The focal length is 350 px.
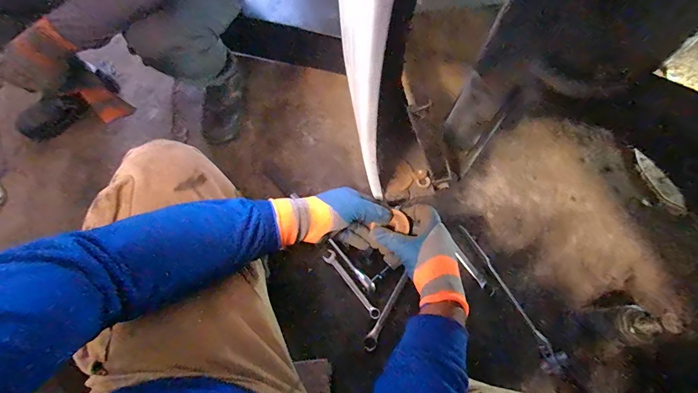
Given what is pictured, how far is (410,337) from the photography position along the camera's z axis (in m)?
0.420

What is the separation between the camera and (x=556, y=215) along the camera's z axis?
2.834 feet

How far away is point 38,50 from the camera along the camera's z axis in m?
0.561

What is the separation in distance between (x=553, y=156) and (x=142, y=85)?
1122 millimetres

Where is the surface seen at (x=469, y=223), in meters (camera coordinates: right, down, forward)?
(0.291, 0.065, 0.854)

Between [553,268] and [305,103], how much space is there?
0.760 metres

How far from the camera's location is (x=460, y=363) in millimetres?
392

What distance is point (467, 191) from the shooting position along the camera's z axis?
865 millimetres

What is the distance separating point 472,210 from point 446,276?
446 mm

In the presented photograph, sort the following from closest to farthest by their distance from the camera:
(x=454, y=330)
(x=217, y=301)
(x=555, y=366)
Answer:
(x=454, y=330)
(x=217, y=301)
(x=555, y=366)

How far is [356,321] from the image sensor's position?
2.636 ft

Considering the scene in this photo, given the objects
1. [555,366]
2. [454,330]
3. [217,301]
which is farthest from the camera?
[555,366]

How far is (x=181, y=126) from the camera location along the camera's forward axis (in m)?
0.946

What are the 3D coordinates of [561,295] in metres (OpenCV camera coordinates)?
(0.481, 0.224, 0.800)

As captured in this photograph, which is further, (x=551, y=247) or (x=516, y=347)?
(x=551, y=247)

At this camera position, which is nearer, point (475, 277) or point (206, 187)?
point (206, 187)

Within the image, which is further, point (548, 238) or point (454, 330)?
point (548, 238)

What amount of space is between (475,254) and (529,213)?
16.4 cm

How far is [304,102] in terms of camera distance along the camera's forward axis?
1.005 metres

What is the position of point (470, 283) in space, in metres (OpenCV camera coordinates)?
(0.283, 0.201, 0.823)

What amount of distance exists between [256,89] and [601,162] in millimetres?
943

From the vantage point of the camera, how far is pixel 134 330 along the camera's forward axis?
1.356 feet

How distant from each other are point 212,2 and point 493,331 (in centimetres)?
93.4
